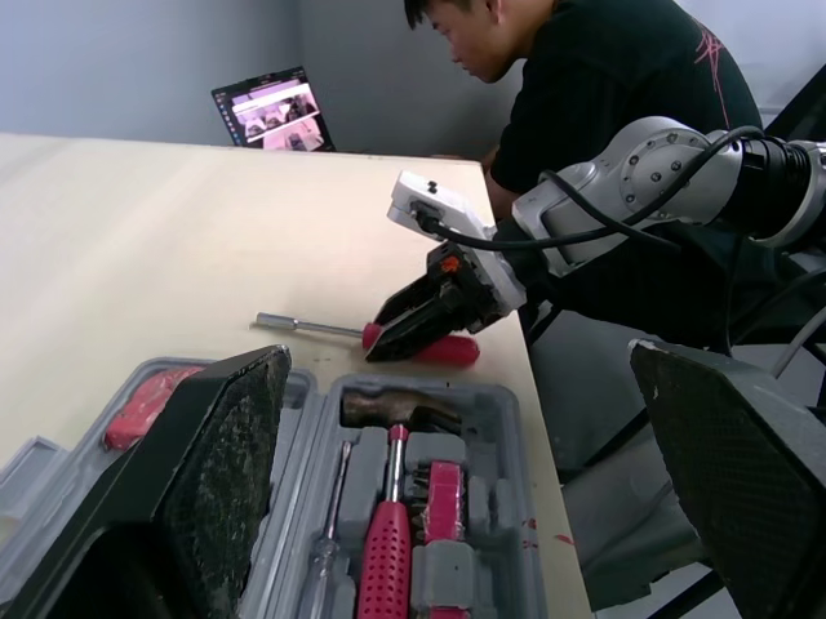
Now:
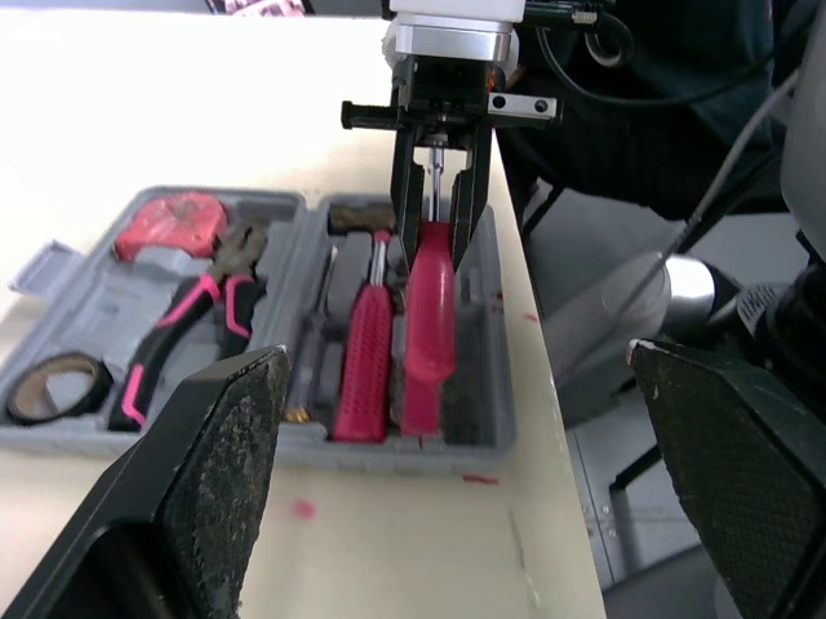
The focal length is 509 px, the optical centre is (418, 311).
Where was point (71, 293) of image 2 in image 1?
[48, 502]
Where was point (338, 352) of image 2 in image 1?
[351, 594]
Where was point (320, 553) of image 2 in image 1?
out of view
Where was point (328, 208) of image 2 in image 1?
[341, 391]
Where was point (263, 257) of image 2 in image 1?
hidden
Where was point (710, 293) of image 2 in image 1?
hidden
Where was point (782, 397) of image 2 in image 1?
on the gripper
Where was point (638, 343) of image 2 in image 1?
on the gripper
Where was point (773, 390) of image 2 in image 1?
on the gripper
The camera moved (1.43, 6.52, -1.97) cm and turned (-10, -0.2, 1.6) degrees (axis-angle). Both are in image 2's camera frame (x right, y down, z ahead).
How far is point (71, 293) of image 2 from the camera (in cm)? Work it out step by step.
Match in image 1: (48, 502)
Lens distortion: small
Corrected for the turn = (48, 502) rotated by (10, 0.2, -1.6) degrees = (73, 415)
Parallax in y = 415 - 293 = 122 px
Pixels from centre = 415 - 311 = 104 px
Depth = (focal length * move down - pixels from centre * move ahead) / parallax = (509 * 6.52 - 104 * (-1.97)) / 122 = (3318.68 - (-204.88)) / 122 = 3523.56 / 122 = 28.9 cm
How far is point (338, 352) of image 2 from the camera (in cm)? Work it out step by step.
Match in image 1: (351, 594)
Lens distortion: small
Corrected for the turn = (351, 594) rotated by (10, 0.2, -1.6) degrees = (364, 488)
Parallax in y = 488 - 352 = 136 px
Pixels from centre = 488 - 311 = 177 px
Depth = (focal length * move down - pixels from centre * move ahead) / parallax = (509 * 6.52 - 177 * (-1.97)) / 136 = (3318.68 - (-348.69)) / 136 = 3667.37 / 136 = 27.0 cm
